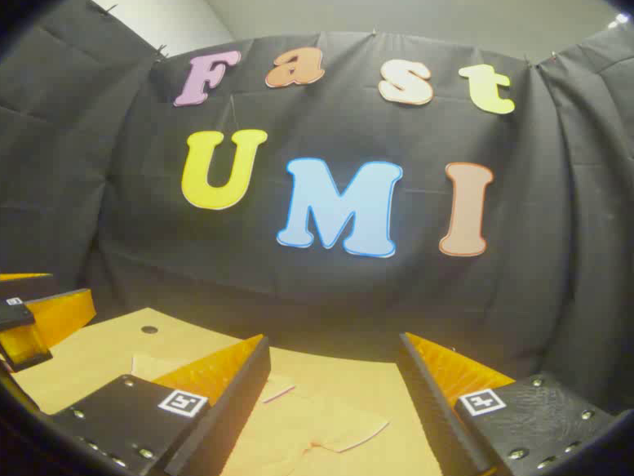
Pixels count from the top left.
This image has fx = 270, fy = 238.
Query: Could you estimate how far pixel x=325, y=292 is from the camera, in centimeters? Round it.
Result: Roughly 73 cm.
Query: Could you estimate how far pixel x=368, y=176 is from the camera, in centimeters? Round it.
Result: Roughly 72 cm.
Query: What's the straight distance from pixel x=476, y=260 over to pixel x=368, y=176, in centimeters? Round it.
Result: Roughly 43 cm.
Query: From where this photo was taken, how far away is pixel x=467, y=344, in centimeters? Round it.
Result: Roughly 65 cm.
Query: How far into the scene is pixel x=467, y=82, counting from the camera, in centimeters? Round it.
Result: Roughly 65 cm.
